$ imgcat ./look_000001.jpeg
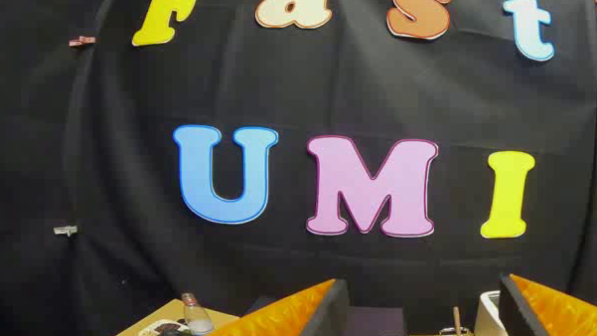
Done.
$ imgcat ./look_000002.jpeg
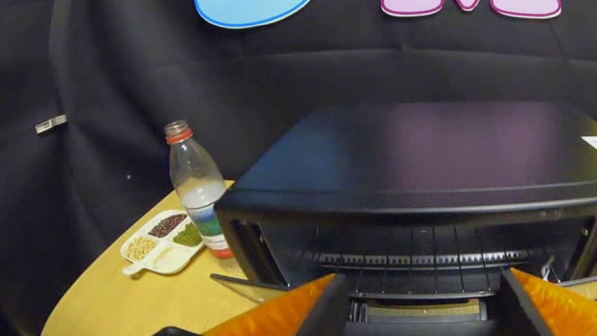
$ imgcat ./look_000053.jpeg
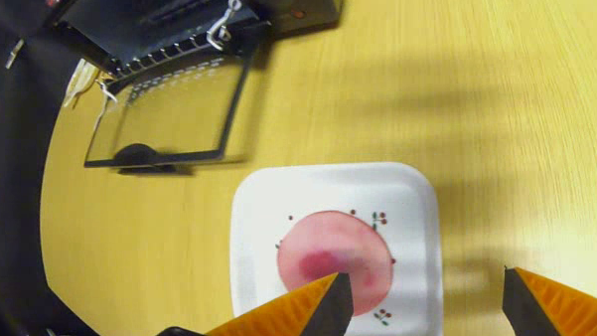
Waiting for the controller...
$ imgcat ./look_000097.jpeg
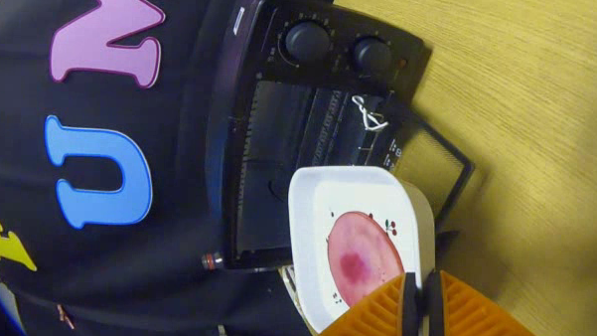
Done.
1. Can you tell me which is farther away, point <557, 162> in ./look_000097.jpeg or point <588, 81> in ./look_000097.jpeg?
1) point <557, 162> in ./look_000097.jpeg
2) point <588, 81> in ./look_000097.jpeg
1
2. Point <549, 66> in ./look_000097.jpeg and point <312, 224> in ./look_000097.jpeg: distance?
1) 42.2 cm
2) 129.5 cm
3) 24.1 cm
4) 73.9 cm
3
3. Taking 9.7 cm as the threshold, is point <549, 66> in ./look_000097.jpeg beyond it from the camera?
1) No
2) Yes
2
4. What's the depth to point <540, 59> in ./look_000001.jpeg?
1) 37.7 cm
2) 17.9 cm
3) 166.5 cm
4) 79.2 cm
4
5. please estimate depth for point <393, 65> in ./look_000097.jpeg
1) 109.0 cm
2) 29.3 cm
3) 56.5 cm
2
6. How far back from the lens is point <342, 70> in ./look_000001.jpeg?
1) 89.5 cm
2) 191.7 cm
1
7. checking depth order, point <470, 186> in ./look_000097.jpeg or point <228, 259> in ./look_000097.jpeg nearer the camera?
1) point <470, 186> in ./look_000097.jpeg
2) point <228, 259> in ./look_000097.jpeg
1
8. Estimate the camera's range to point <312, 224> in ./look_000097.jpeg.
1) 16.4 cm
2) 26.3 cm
2
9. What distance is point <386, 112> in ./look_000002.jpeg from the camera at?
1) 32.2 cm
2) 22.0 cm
1
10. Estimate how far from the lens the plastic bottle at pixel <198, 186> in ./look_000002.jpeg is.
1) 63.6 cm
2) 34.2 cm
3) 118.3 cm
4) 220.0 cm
2
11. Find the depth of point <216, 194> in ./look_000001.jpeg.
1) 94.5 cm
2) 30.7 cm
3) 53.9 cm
1
